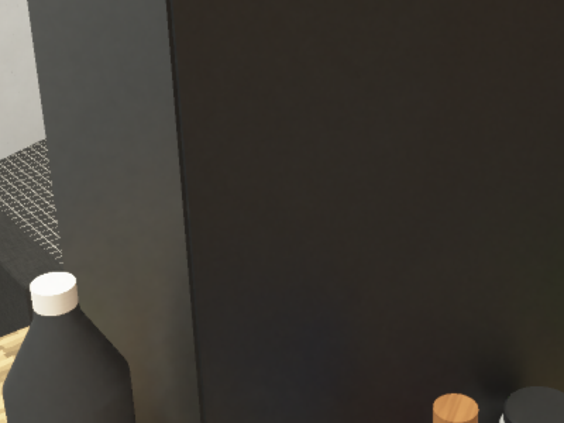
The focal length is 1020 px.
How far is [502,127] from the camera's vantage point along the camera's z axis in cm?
77.5

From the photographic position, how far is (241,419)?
2.461ft

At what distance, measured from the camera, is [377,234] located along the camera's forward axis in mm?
750

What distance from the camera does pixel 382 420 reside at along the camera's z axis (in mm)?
831

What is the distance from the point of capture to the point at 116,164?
29.59 inches

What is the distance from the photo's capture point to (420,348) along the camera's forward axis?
82.2cm

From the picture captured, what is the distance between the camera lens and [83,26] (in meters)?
0.735

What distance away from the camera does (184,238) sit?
670mm

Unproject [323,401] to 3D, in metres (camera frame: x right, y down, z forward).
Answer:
(0.032, 0.143, 0.787)

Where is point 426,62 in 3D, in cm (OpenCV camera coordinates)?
(10.2, -10.4, 71.1)

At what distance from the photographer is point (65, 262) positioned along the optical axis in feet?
3.127
